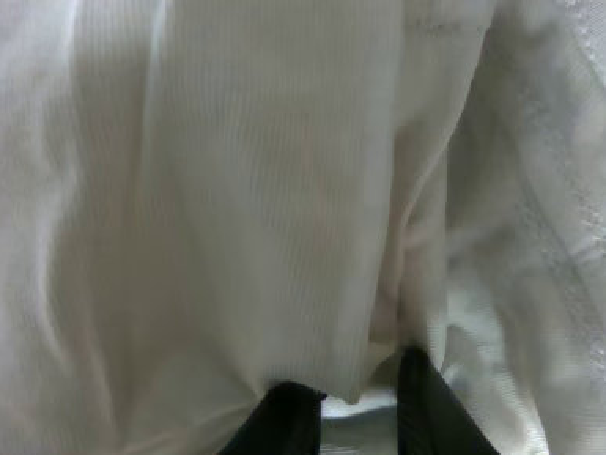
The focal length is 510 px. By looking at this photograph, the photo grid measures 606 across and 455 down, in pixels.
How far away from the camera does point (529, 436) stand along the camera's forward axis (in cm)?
9.3

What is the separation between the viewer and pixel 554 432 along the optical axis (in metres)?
0.09

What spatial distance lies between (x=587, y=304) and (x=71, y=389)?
0.09 m

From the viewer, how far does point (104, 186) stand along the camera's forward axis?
0.273 ft

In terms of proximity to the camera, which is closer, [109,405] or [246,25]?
[246,25]

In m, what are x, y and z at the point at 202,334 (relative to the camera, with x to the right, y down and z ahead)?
(-0.017, 0.018, 0.091)

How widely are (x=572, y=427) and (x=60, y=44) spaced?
105 mm

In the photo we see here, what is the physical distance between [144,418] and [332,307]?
0.134ft

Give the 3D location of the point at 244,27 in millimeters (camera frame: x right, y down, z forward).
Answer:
(-8, -29, 74)

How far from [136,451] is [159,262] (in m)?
0.04

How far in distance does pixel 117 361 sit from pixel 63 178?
0.108 ft

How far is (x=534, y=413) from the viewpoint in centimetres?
9.2

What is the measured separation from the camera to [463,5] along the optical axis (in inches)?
2.86

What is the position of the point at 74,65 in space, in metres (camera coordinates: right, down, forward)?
(-0.033, -0.024, 0.077)

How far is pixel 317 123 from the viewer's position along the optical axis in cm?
7.8

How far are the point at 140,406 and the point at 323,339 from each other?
3.6 centimetres

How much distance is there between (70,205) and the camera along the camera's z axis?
84mm

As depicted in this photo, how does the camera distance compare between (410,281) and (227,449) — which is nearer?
(227,449)

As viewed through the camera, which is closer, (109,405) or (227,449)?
(227,449)

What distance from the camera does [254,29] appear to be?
0.07 metres

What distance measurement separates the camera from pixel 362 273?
3.31 inches
